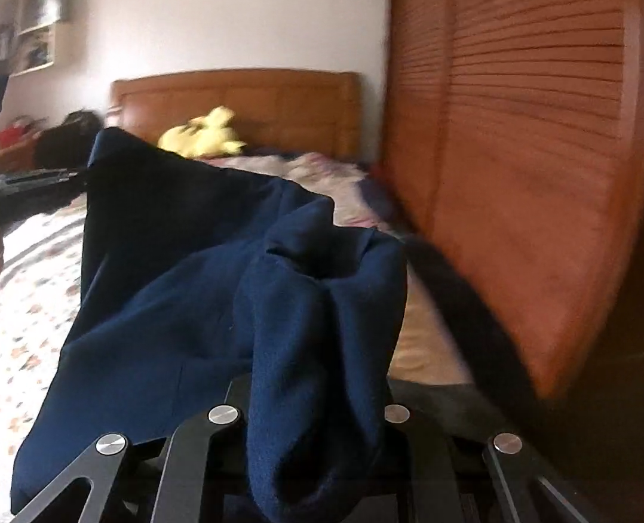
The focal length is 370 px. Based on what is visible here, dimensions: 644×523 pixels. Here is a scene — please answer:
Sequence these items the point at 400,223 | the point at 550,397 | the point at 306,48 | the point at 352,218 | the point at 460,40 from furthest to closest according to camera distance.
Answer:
the point at 306,48 → the point at 400,223 → the point at 352,218 → the point at 460,40 → the point at 550,397

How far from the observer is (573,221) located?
45.5cm

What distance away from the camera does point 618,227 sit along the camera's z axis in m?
0.355

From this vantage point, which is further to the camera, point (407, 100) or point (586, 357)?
point (407, 100)

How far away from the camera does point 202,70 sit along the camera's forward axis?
1866 millimetres

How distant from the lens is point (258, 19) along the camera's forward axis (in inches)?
69.33

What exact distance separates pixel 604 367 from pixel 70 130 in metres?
2.132

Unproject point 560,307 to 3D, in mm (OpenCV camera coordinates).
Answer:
(371, 74, 482)

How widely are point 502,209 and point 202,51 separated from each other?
1.924 m

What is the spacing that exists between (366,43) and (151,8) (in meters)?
1.335

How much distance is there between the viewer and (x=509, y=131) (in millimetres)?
624

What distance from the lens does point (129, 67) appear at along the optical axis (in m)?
1.803

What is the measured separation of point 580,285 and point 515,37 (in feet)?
1.572

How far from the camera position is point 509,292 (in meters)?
0.644

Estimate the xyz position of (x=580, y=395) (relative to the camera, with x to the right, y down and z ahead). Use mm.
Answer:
(412, 215, 450)

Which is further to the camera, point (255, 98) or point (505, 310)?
point (255, 98)

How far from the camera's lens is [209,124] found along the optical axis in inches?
70.88

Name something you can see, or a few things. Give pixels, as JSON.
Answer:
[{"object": "dark grey garment", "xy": [319, 362]}, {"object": "navy garment", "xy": [201, 298]}]
